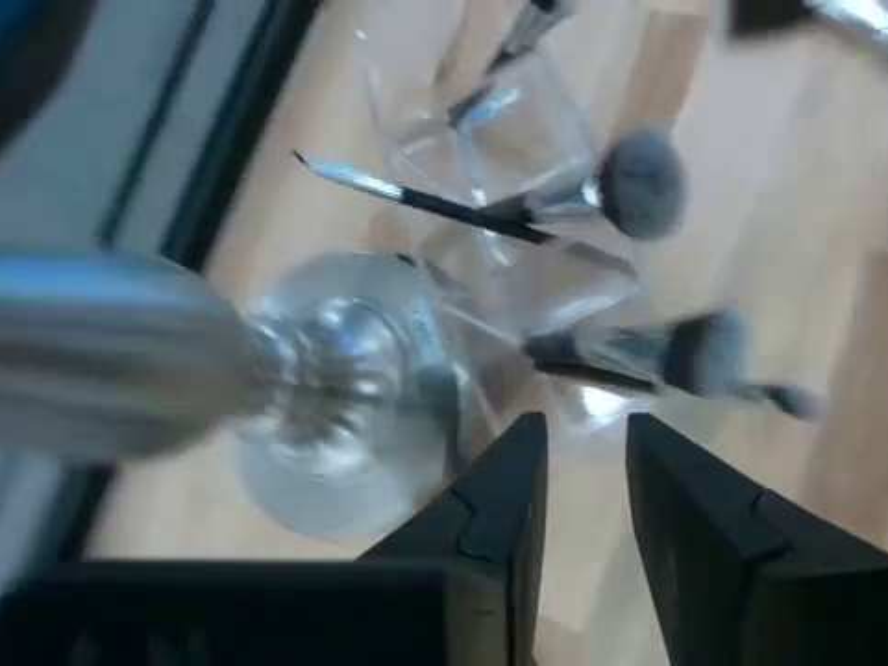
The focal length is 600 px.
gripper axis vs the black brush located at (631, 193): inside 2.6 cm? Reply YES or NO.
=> NO
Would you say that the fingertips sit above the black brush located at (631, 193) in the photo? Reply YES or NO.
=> NO
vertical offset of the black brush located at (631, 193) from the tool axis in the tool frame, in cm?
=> up 3.7 cm
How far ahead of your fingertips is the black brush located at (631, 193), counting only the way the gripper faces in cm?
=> 6.8 cm
